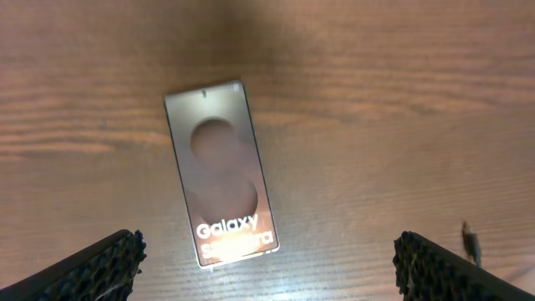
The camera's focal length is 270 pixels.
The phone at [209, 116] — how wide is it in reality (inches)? About 2.9 inches, judging by the image.
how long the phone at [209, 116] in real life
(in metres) It's about 0.163 metres long.
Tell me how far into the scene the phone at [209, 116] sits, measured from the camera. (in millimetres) About 254 millimetres.
